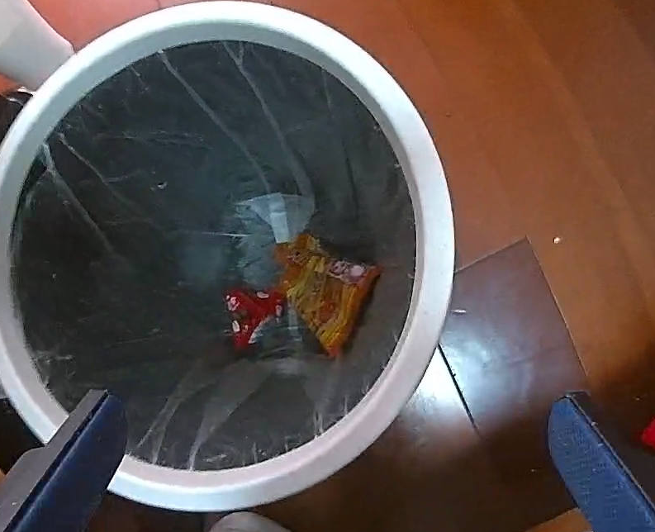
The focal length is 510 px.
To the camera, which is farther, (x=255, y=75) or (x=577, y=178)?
(x=577, y=178)

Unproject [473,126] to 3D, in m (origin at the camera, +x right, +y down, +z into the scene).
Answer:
(0.147, -0.140, 0.485)

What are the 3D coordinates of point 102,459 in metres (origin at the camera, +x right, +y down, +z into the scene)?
(-0.047, 0.041, 0.094)

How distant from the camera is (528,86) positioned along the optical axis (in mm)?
480

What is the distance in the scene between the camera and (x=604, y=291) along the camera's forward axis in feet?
1.500

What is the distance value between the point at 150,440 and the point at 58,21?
589 millimetres

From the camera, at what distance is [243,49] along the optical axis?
0.823 feet

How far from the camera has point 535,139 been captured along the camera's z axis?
0.476 m

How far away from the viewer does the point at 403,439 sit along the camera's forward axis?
0.472m

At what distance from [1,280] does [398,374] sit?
0.217 metres

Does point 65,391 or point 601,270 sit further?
point 601,270

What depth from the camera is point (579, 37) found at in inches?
18.73

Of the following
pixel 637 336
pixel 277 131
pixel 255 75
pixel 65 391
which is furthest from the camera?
pixel 637 336

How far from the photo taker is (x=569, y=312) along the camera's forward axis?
1.511ft

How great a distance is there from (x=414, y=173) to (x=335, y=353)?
22.3 cm

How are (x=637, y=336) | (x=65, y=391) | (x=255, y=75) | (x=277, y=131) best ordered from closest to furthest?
(x=65, y=391) < (x=255, y=75) < (x=277, y=131) < (x=637, y=336)

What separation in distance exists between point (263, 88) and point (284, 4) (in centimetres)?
30.1

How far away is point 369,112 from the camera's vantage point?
0.767ft

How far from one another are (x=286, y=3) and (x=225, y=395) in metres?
0.424

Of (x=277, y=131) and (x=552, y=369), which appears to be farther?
(x=552, y=369)

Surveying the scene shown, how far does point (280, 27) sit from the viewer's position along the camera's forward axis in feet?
0.740

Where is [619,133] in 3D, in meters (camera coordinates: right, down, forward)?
(0.311, -0.139, 0.464)

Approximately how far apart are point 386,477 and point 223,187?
317mm
